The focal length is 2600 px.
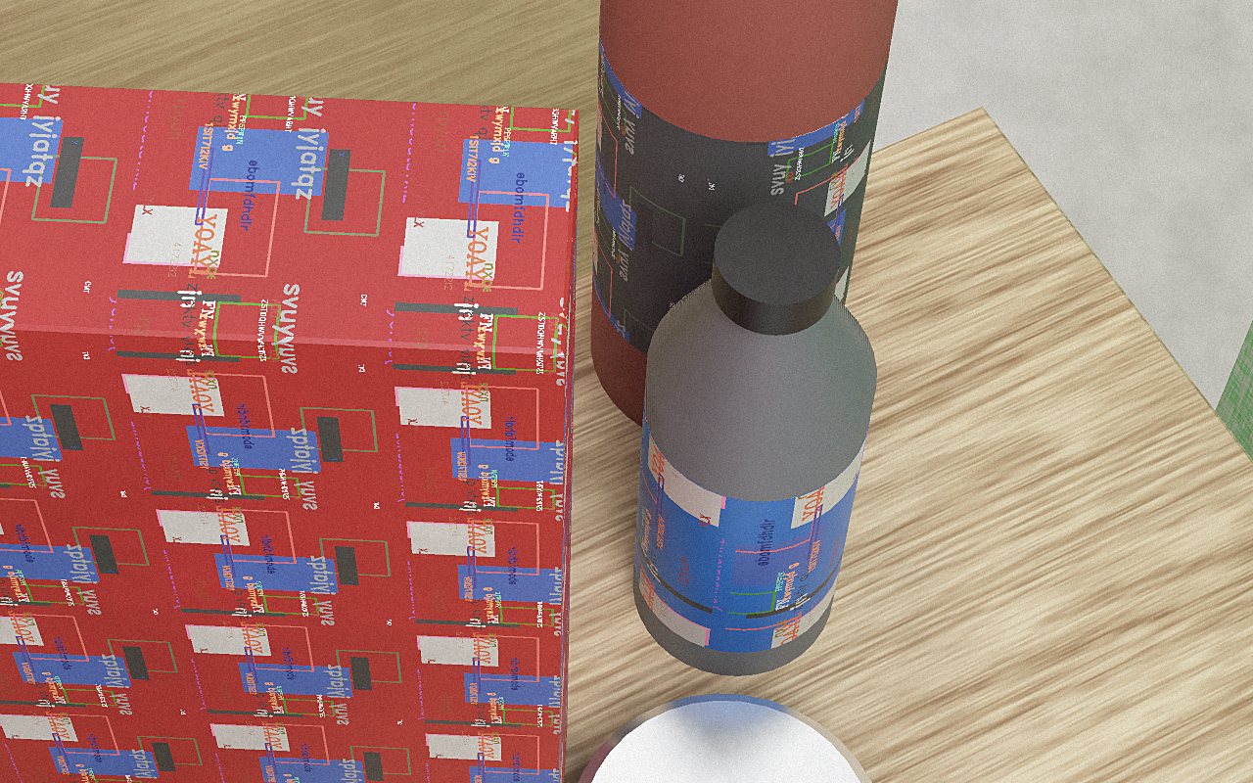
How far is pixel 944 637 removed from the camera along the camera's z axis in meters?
0.75

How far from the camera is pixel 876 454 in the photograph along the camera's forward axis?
78.3 cm

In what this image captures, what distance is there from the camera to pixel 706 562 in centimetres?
69.0

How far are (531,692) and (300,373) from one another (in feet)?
0.45

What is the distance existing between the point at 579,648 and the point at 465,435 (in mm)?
262

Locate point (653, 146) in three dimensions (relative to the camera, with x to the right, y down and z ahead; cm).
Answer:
(0.7, -6.3, 67.1)

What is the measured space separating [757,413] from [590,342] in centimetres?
17.3

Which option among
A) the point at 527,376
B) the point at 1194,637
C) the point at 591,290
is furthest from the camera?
the point at 591,290

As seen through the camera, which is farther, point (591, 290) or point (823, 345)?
point (591, 290)

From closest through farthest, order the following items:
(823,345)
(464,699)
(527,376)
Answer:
1. (527,376)
2. (464,699)
3. (823,345)

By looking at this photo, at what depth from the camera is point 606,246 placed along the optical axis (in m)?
0.73

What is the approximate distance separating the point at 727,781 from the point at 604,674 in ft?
0.22

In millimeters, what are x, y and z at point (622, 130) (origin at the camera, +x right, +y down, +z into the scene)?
(-1, -68, 679)

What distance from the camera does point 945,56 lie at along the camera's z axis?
2.04 meters

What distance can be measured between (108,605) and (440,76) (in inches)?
23.88

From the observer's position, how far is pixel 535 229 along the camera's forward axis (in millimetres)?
481

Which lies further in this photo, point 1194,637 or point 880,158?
point 880,158

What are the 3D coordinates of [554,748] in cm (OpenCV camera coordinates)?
(-1.7, 8.4, 61.0)

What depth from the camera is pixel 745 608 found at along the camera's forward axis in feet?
2.32

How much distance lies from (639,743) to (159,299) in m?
0.26

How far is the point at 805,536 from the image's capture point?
2.231 ft

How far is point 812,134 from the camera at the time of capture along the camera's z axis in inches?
25.95
